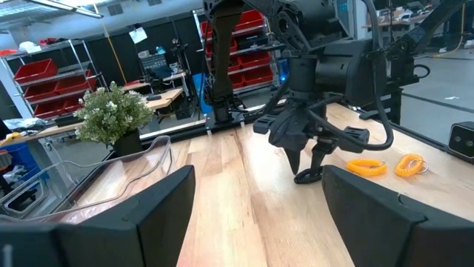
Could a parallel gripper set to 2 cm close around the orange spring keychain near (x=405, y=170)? No
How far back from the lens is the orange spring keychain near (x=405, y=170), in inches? 14.7 in
